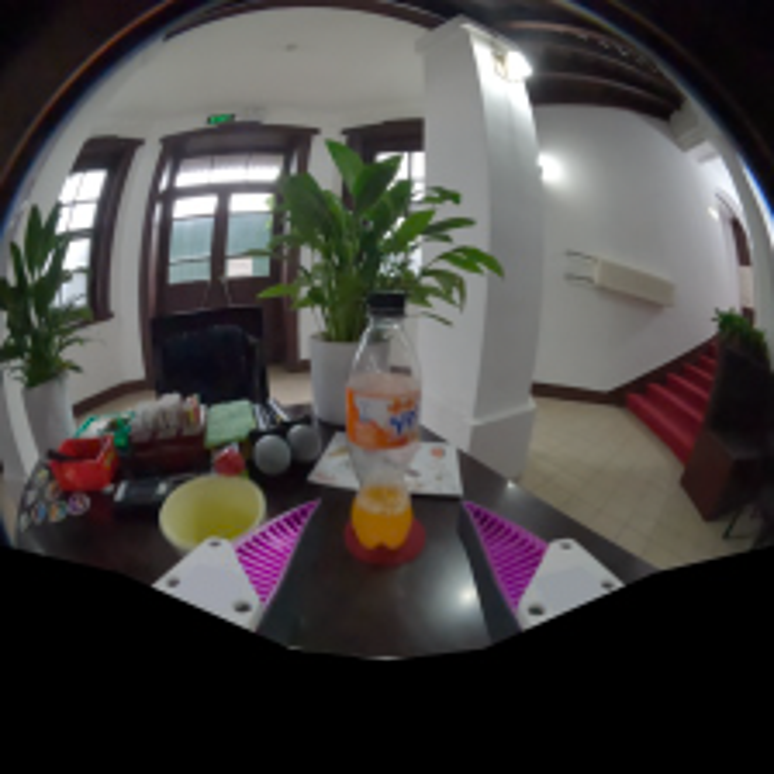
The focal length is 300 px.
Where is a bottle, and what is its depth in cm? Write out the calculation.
Position in the image: (381, 388)
Opposite edges: (347, 419), (416, 419)
Size in pixels = 416 − 347 = 69 px
Physical size ≈ 5.0 cm
Depth = focal length × physical size ÷ size in pixels = 300 × 5.0 ÷ 69 = 21.7 cm
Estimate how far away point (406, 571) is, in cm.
25.5
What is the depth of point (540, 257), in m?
1.199
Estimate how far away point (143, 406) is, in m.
0.394
